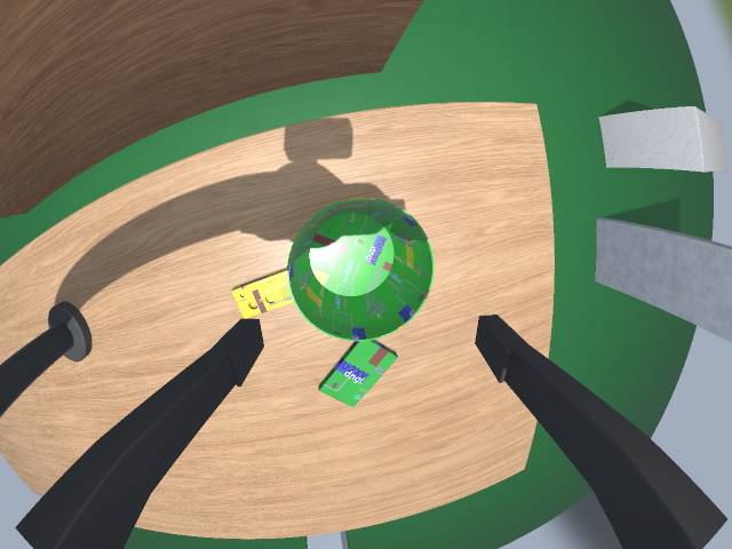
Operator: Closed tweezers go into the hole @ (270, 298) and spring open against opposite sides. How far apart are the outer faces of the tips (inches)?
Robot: around 0.5 inches
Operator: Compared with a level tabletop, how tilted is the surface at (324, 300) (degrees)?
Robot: around 76°
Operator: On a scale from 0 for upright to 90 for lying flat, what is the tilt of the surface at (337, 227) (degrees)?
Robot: around 90°
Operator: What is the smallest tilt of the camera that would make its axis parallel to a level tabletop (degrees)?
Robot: around 72°
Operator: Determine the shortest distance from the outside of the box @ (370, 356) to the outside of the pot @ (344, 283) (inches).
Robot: around 1.6 inches
